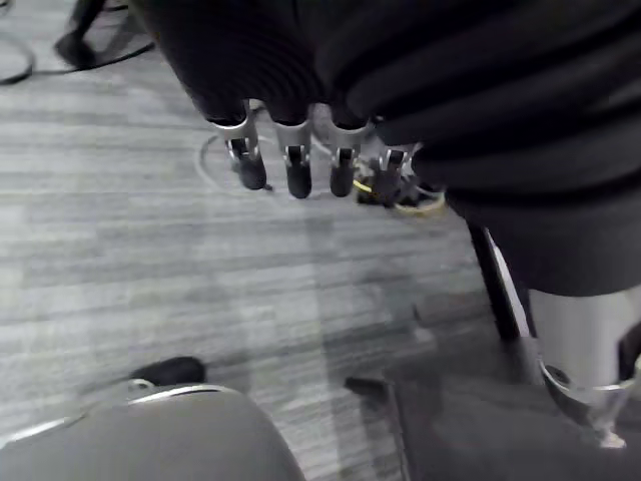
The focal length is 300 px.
<question>what is distance of the grey striped floor seen at (150, 251) to the camera
(in inches) Roughly is fine.</question>
<answer>22 in</answer>
<question>Which lies at a shorter distance from the camera: pixel (240, 156) or pixel (245, 316)?</question>
<answer>Pixel (240, 156)</answer>
<question>how far is it pixel (195, 43) to the grey striped floor seen at (150, 251)
(in inches) Roughly is fine.</question>
<answer>23 in</answer>
<question>How much farther than pixel (204, 400) is pixel (32, 49) from the camera, in inches? Roughly is fine.</question>
<answer>16 in</answer>
<question>Say how far pixel (204, 400) is from pixel (32, 49). (in inches) Roughly is fine.</question>
<answer>33 in</answer>
<question>How far does pixel (195, 43) lie from the point of view of this shot, in inches? Roughly is fine.</question>
<answer>3 in</answer>
<question>Report the depth value at pixel (462, 45). (in inches) Roughly is fine.</question>
<answer>2 in</answer>
<question>Tell me if pixel (372, 106) is beyond 4 in from the camera. (Y/N)</question>
<answer>N</answer>
